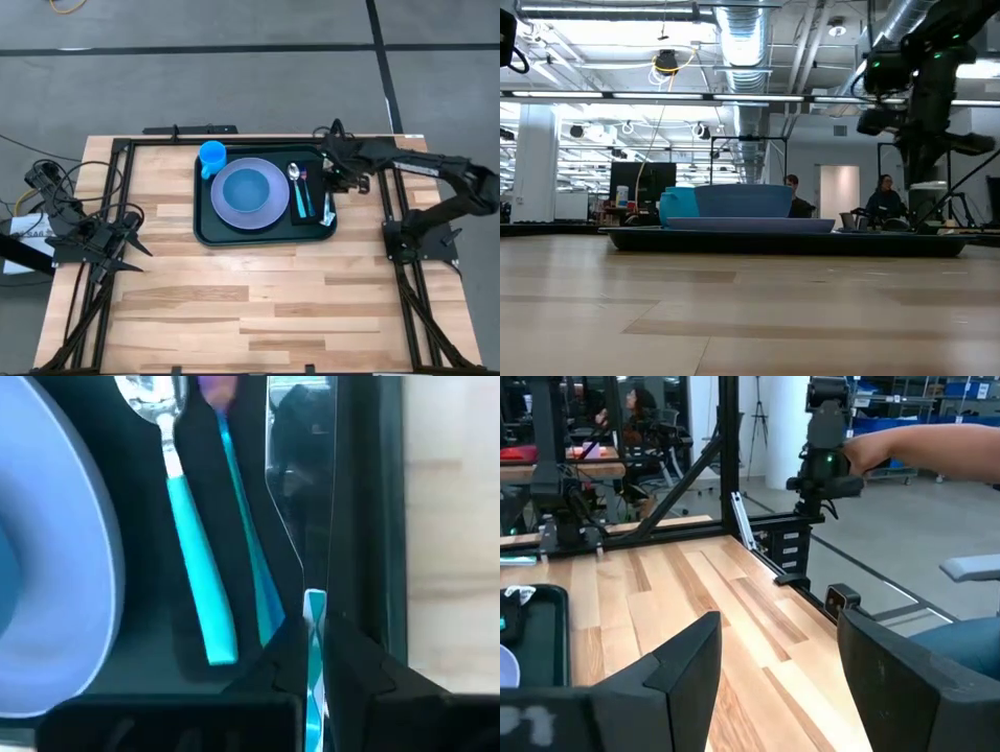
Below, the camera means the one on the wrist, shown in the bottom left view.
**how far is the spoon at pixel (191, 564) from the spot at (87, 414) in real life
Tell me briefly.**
Looks like 0.111m.

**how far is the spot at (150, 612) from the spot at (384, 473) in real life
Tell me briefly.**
Looks like 0.177m.

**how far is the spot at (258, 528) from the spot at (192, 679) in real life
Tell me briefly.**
Looks like 0.125m.

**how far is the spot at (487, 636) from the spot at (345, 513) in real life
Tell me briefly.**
Looks like 0.106m.

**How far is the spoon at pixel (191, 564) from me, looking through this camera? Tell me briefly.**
0.206m, roughly.

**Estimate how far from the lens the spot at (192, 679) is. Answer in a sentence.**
I'd estimate 0.248m.

